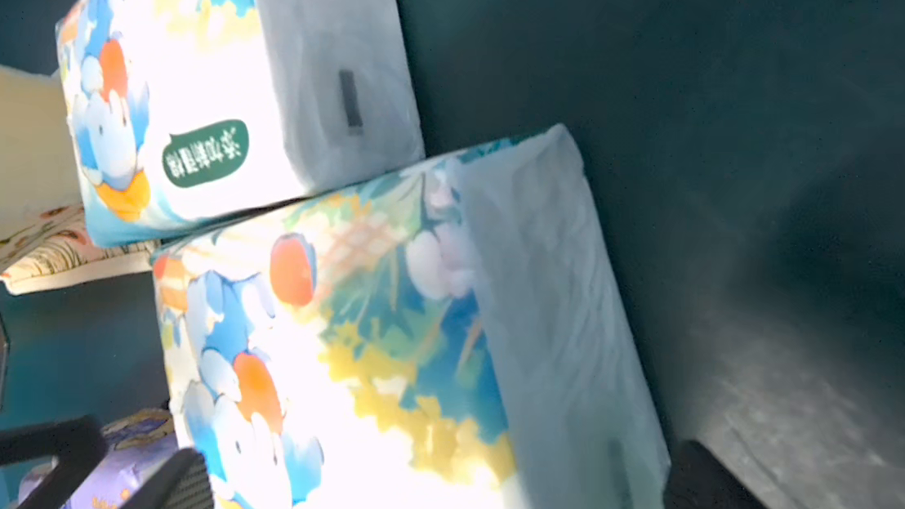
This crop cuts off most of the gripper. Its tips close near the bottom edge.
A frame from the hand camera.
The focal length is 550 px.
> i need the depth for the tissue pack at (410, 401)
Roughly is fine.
About 10cm
